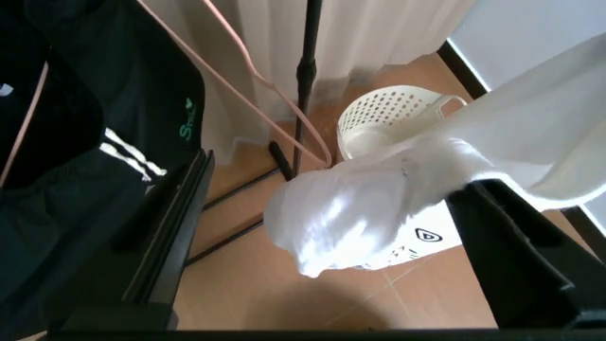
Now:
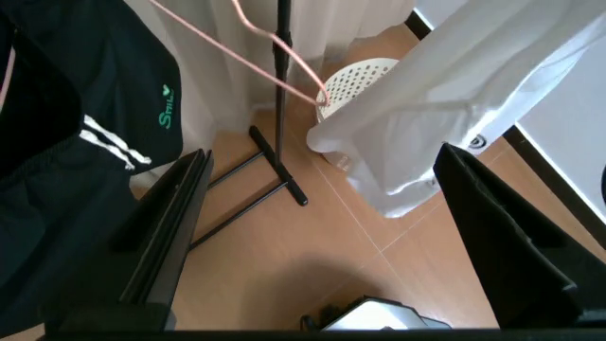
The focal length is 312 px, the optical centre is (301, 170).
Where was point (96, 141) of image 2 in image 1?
[115, 154]
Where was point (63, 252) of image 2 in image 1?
[70, 260]
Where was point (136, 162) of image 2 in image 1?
[153, 174]
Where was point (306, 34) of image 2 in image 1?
[333, 57]
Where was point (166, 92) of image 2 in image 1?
[188, 105]
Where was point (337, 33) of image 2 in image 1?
[365, 57]
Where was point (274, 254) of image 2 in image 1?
[281, 272]
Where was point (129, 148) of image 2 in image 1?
[147, 160]
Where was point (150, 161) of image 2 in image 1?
[166, 173]
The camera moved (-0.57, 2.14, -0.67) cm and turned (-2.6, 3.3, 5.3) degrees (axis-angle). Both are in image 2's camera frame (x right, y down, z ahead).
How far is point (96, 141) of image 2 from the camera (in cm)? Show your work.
Match in image 1: (115, 154)
Lens distortion: small
Corrected for the turn = (115, 154) rotated by (2.6, -3.3, -5.3) degrees = (88, 158)
Disparity in y = 158 - 141 = 17 px
Pixels from centre = 158 - 170 = -12 px
Depth = (focal length * move down - pixels from centre * move ahead) / disparity = (312 * 2.14 - (-12) * (-0.67)) / 17 = (667.68 - 8.04) / 17 = 659.64 / 17 = 38.8 cm
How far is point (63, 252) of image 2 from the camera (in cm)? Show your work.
Match in image 1: (70, 260)
Lens distortion: small
Corrected for the turn = (70, 260) rotated by (2.6, -3.3, -5.3) degrees = (54, 271)
Disparity in y = 271 - 252 = 19 px
Pixels from centre = 271 - 170 = 101 px
Depth = (focal length * move down - pixels from centre * move ahead) / disparity = (312 * 2.14 - 101 * (-0.67)) / 19 = (667.68 - (-67.67)) / 19 = 735.35 / 19 = 38.7 cm
